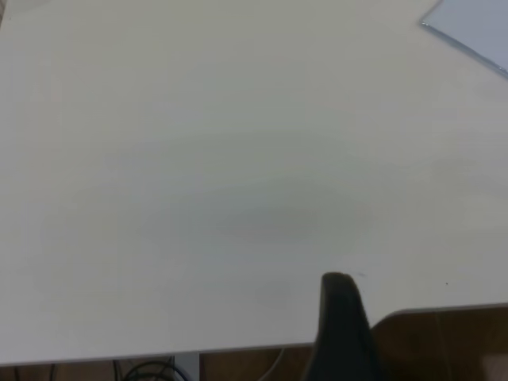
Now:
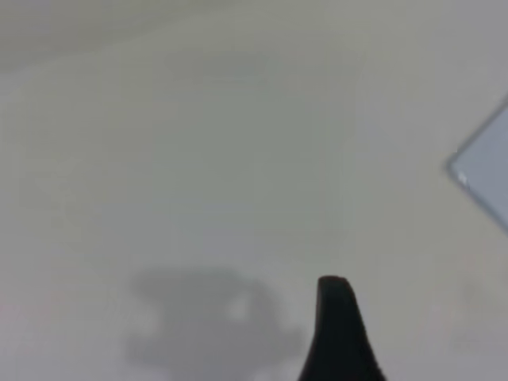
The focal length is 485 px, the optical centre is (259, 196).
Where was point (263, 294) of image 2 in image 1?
[273, 123]
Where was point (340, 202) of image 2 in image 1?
[334, 54]
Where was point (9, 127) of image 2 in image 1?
[59, 27]
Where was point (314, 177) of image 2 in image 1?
[309, 39]
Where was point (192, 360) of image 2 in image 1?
[216, 175]
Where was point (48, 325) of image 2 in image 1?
[93, 158]
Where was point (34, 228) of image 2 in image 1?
[80, 92]
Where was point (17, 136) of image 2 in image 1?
[66, 32]
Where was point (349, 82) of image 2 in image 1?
out of view
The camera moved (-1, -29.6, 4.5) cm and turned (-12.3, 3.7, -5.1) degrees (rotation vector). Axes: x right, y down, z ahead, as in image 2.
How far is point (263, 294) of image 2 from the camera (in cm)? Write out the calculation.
Same point in image 1: (273, 123)
Lens distortion: small
Without the rotation = (273, 123) rotated by (12.3, -3.7, 5.1) degrees = (253, 12)
Disparity in y = 12 − 294 = -282 px
Pixels from centre = 12 − 196 = -184 px
Depth = (focal length × move down − pixels from centre × move ahead) / disparity = (485 × (-29.6) − (-184) × 4.5) / (-282) = (-14356 − (-828)) / (-282) = -13528 / (-282) = 48.0 cm
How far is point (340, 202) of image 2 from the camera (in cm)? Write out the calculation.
Same point in image 1: (334, 54)
Lens distortion: small
Without the rotation = (334, 54) rotated by (12.3, -3.7, 5.1) degrees = (326, -60)
Disparity in y = -60 − 202 = -262 px
Pixels from centre = -60 − 196 = -256 px
Depth = (focal length × move down − pixels from centre × move ahead) / disparity = (485 × (-29.6) − (-256) × 4.5) / (-262) = (-14356 − (-1152)) / (-262) = -13204 / (-262) = 50.4 cm
